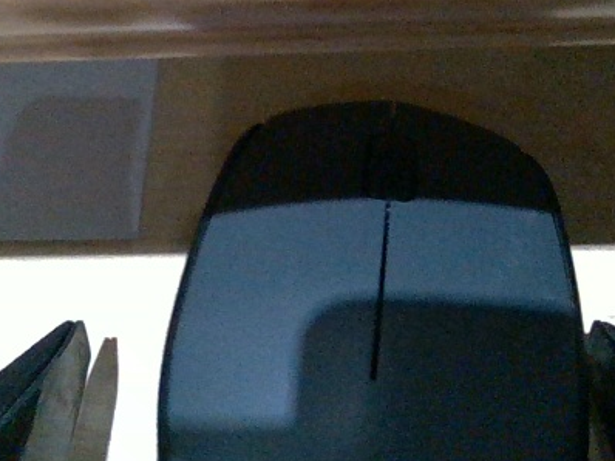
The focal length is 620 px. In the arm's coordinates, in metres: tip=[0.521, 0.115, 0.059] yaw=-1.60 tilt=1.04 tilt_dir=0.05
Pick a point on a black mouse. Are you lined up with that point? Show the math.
Black mouse: pixel (373, 336)
Where the gripper would land if lowered vertically: (320, 340)
Offset right in the picture ≈ 0.007 m
Offset up in the picture ≈ -0.004 m
Picture right, in the arm's axes = (cos(yaw), sin(yaw)) = (cos(-1.60), sin(-1.60)) = (-0.029, -1.000)
Picture up, in the arm's axes = (-sin(yaw), cos(yaw)) = (1.000, -0.029)
Move = offset right × picture right + offset up × picture up = 0.007 × (-0.029, -1.000) + (-0.004) × (1.000, -0.029) = (-0.004, -0.007) m
New position = tip + move = (0.521, 0.115) + (-0.004, -0.007) = (0.517, 0.108) m
Distance to move = √((-0.004)² + (-0.007)²) = 0.008 m
Lined up (within 0.02 m)? 0.008 < 0.02, so yes
